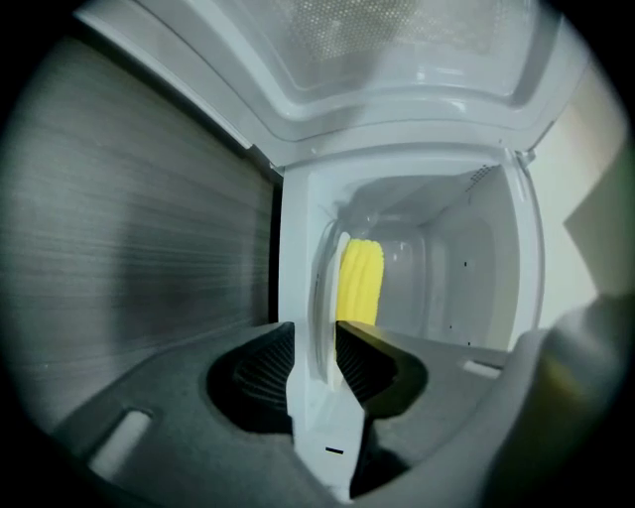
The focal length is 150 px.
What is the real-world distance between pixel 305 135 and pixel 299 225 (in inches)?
2.81

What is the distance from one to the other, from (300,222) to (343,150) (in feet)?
0.236

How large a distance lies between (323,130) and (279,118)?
1.27 inches

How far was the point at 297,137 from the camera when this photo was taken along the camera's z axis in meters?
0.096

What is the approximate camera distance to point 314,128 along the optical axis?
8.9cm

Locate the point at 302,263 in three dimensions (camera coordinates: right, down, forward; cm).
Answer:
(-1.3, 1.0, 12.4)

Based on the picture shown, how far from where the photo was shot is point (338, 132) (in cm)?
9.2

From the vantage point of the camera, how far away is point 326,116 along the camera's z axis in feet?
0.260

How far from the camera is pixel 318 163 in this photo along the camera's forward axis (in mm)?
126

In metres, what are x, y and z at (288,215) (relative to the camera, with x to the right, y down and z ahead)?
(-0.026, -0.032, 0.130)

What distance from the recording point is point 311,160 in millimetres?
126

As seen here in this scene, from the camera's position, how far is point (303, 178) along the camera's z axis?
129 mm

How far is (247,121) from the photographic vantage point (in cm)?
7.6

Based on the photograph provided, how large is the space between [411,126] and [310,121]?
73 mm

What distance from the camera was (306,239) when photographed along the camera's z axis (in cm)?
12.2

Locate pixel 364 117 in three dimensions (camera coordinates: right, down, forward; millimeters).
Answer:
(32, -91, 79)
